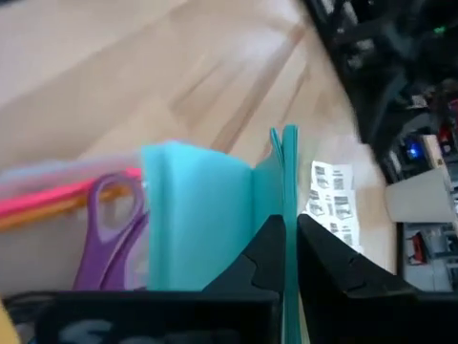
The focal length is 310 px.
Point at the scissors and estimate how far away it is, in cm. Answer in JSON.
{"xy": [110, 242], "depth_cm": 20.5}
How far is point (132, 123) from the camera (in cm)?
24.4
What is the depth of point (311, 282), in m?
0.08
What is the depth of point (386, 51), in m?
0.30
